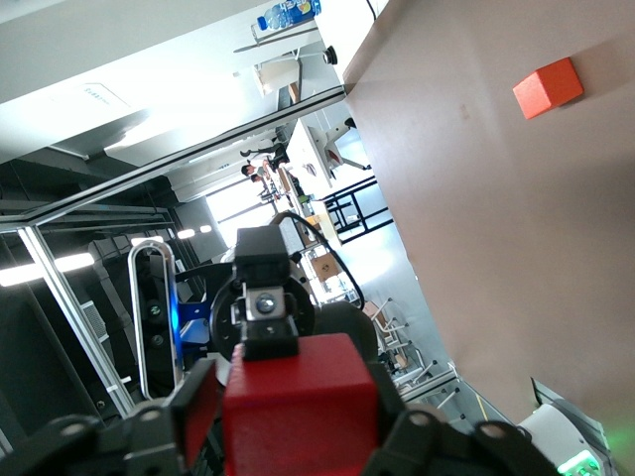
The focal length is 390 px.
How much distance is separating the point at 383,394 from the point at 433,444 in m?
0.03

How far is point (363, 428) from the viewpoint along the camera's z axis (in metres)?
0.13

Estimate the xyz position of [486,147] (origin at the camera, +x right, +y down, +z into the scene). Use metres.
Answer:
(0.308, -0.171, 0.707)

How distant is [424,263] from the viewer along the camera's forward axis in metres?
1.31

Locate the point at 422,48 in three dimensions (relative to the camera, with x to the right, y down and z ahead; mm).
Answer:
(206, -387, 771)

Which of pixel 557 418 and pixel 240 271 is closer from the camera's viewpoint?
pixel 240 271

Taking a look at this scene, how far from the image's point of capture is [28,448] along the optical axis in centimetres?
9.8

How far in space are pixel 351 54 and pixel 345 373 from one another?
1.18 metres

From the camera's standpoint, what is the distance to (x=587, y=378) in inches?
27.81

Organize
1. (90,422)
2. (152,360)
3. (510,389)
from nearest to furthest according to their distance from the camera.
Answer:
1. (90,422)
2. (152,360)
3. (510,389)

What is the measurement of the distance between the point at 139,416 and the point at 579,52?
572 mm

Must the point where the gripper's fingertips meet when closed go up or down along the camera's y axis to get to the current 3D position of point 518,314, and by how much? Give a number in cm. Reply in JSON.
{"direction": "down", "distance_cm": 10.8}

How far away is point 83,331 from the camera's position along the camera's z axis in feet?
4.49

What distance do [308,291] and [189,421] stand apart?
0.13 m

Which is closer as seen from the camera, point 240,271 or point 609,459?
point 240,271

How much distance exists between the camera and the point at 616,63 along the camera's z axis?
0.42 meters

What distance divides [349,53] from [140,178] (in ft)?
2.89

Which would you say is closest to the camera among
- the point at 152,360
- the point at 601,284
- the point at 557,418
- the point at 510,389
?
the point at 152,360

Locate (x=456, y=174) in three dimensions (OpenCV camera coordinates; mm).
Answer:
(303, -145, 849)

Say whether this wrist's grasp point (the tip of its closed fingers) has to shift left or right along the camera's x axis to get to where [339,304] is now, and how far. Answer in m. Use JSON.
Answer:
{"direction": "right", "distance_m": 0.027}

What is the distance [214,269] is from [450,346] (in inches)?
51.41

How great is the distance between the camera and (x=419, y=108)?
888 millimetres

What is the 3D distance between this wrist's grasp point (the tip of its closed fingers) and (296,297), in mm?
75

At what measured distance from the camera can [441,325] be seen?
142.5cm

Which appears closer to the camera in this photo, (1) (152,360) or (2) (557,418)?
(1) (152,360)

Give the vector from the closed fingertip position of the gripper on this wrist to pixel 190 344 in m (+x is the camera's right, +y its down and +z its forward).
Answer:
(-0.091, 0.024, 0.139)

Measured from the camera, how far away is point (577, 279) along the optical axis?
62.2 centimetres
